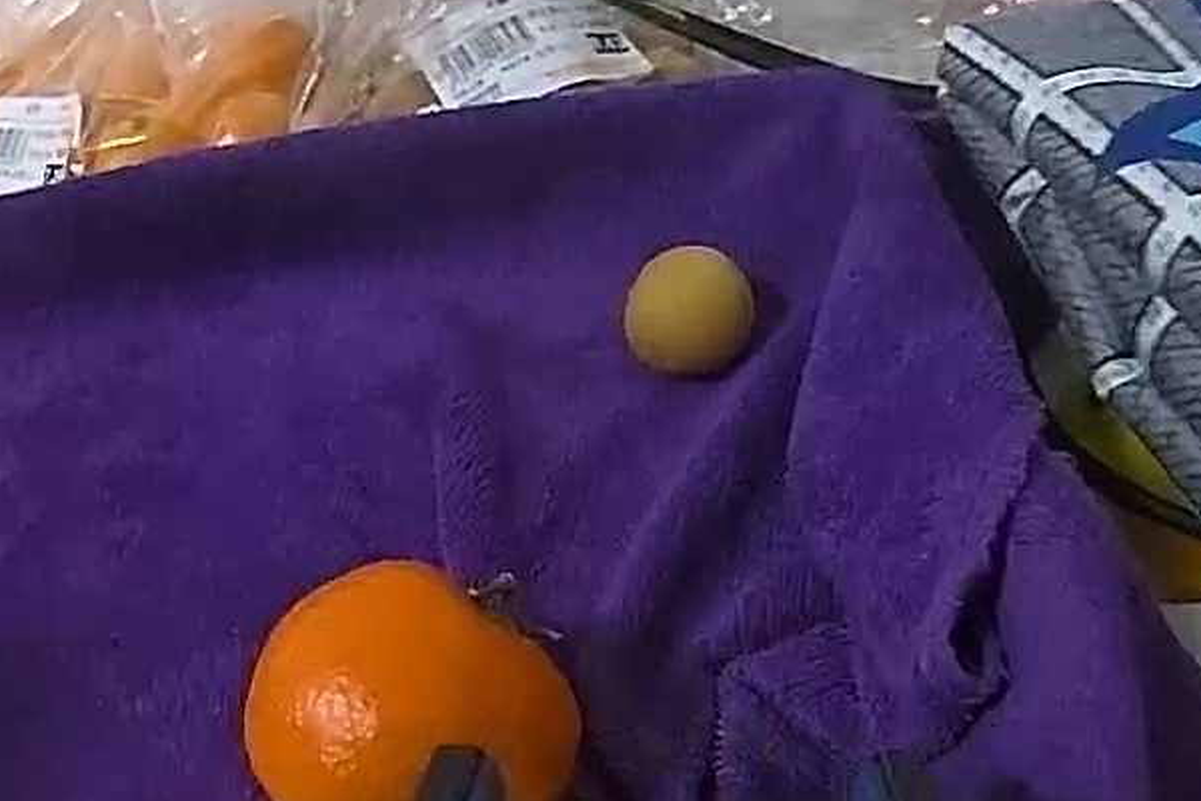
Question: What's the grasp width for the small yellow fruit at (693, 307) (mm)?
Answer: approx. 24 mm

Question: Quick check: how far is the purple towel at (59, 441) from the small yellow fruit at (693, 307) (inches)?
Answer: approx. 5.6 in

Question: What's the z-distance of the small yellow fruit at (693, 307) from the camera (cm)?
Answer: approx. 22.5 cm

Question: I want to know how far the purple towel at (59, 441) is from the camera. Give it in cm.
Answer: approx. 24.6 cm

